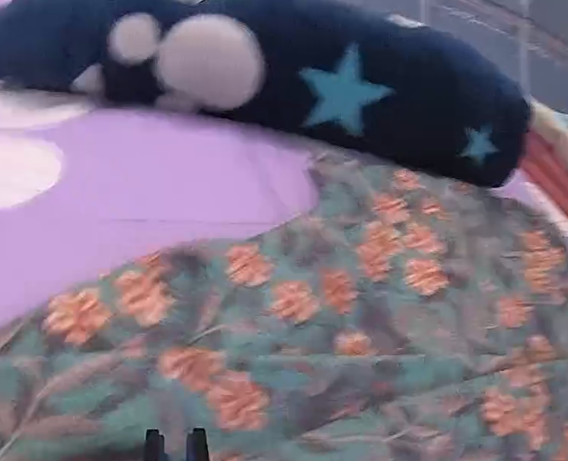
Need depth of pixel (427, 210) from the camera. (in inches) 10.0 inches
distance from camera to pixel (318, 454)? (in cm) 14.0 centimeters
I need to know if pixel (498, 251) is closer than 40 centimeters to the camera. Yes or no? Yes
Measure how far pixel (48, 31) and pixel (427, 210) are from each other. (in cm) 24.3 centimeters
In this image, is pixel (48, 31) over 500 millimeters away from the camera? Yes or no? No
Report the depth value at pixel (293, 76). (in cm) 26.9 centimeters
